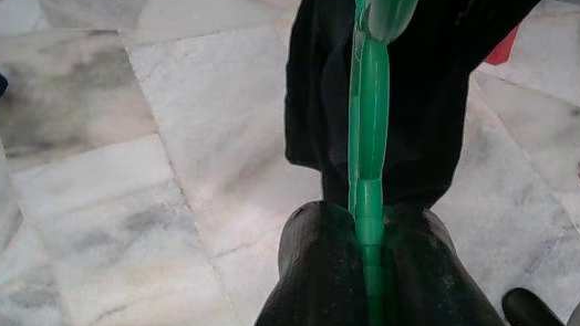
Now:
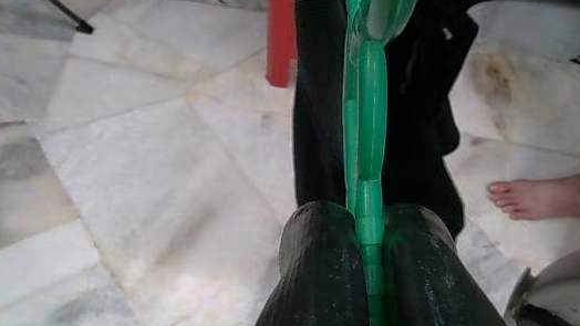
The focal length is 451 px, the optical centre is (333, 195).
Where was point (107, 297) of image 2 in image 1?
[176, 213]
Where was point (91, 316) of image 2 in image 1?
[159, 228]
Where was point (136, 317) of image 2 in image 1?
[200, 237]
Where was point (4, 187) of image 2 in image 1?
[93, 93]
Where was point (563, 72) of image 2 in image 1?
out of view
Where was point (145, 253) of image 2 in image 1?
[215, 177]
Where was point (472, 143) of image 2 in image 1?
[571, 113]
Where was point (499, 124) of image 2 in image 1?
out of view
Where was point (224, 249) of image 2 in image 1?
[291, 185]
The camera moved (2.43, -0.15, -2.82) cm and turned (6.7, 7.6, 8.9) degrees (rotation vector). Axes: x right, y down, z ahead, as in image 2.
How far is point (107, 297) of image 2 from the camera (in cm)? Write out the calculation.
In image 1: (176, 213)
Lens distortion: small
With the camera's turn undone = (176, 213) rotated by (-6.7, -7.6, -8.9) degrees = (112, 300)
Parallax in x = 112 - 107 = 5 px, too small to triangulate
Depth ~ 83.8 cm
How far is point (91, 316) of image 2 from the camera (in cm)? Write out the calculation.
In image 1: (159, 228)
Lens distortion: small
With the camera's turn undone = (159, 228) rotated by (-6.7, -7.6, -8.9) degrees = (94, 319)
Parallax in x = 94 - 91 = 3 px, too small to triangulate
Depth ~ 82.3 cm
